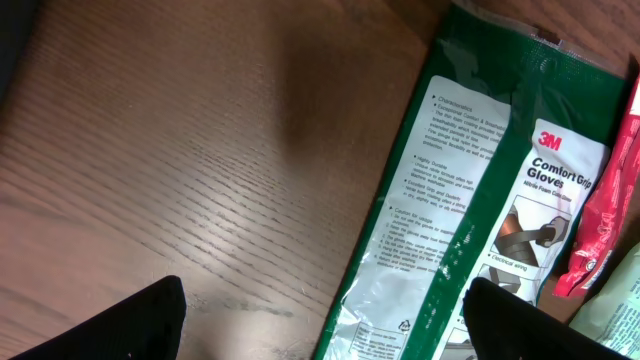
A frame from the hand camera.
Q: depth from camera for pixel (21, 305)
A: 0.208 m
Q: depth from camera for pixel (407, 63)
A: 0.189 m
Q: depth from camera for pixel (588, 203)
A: 0.204 m
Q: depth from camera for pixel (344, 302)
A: 0.209 m
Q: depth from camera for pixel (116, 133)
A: 0.189 m
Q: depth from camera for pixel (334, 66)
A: 0.187 m
